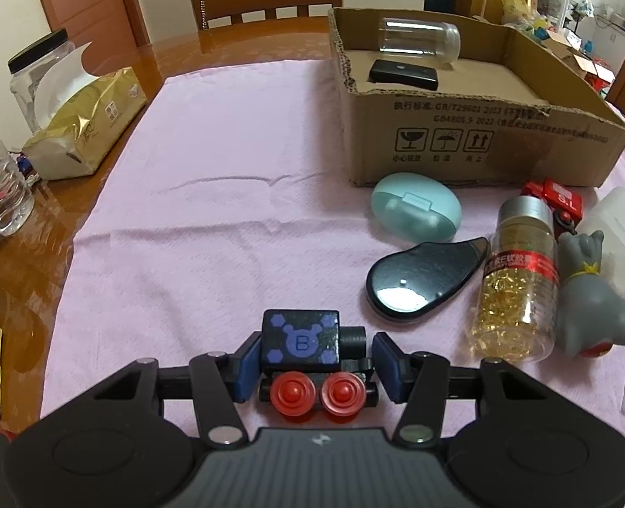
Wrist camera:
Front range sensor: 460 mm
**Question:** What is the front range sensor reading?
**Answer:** 460 mm

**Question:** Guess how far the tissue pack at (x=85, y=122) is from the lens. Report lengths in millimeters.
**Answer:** 238

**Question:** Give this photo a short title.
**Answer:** Gripper Holding a Toy Block

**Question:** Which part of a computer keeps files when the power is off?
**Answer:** The storage drive

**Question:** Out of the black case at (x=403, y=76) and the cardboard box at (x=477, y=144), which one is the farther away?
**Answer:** black case

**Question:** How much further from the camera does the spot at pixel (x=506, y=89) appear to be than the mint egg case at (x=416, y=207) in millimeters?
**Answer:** 105

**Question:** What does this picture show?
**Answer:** A black robotic gripper is around a small black toy with red wheels on a cloth-covered table, with a cardboard box, a bottle and other small items nearby.

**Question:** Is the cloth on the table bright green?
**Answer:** No, the cloth is pale pink.

